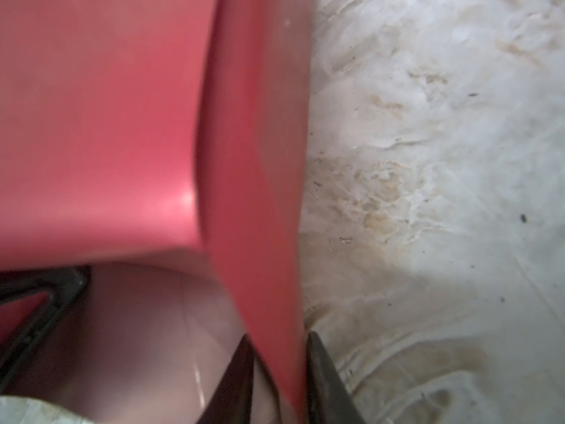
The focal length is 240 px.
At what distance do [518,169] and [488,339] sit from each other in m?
0.060

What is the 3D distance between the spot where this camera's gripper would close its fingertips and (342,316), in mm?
28

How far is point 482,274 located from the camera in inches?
3.48

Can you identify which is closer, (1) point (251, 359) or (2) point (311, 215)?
(1) point (251, 359)

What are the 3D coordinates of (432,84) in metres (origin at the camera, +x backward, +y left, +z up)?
(-0.104, -0.066, 0.052)

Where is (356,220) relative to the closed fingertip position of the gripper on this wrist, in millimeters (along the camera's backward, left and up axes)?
(-7, -33, 46)

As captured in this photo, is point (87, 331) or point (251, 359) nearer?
point (251, 359)

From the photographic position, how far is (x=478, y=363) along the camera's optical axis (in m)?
0.084

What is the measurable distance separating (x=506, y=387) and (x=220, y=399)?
0.311ft

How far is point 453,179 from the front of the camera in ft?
0.314

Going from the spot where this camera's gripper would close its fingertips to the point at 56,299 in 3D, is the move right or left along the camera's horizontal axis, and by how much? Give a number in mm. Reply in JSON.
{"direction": "left", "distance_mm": 108}

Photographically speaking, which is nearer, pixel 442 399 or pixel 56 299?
pixel 442 399

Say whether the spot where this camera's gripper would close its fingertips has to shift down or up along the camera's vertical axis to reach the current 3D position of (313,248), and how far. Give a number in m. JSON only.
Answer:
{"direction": "up", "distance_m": 0.034}

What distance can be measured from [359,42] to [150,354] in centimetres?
17.4

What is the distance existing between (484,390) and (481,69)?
0.116 m

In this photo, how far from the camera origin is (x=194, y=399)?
0.106m

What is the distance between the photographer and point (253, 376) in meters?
0.086

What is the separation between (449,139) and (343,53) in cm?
6.2

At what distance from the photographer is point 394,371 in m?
0.090

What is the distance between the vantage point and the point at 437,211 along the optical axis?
9.5 cm

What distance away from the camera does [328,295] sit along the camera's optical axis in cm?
10.0

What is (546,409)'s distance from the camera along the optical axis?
0.078 metres

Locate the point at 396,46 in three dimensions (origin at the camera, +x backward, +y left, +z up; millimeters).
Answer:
(-111, -53, 73)

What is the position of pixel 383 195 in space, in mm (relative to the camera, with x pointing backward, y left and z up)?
(-101, -43, 6)

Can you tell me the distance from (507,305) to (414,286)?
3.0 cm
